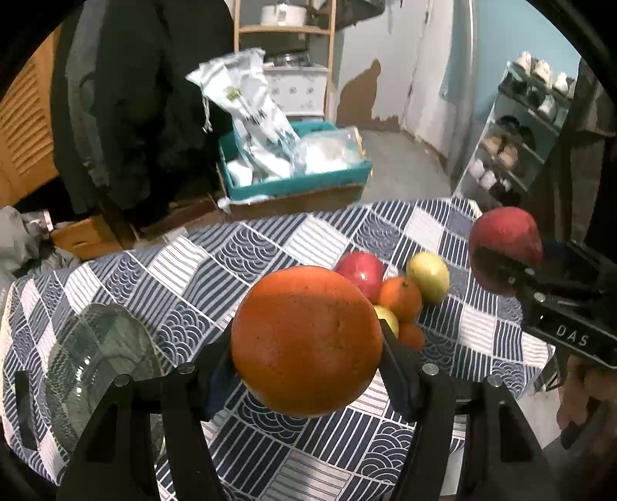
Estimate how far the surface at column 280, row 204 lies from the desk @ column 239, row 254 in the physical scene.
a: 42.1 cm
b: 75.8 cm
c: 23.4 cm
c
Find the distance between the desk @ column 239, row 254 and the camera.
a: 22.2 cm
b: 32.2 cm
b
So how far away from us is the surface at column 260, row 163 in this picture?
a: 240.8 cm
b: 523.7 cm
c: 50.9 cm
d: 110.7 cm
c
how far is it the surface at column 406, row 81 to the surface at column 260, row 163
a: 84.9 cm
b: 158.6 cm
b
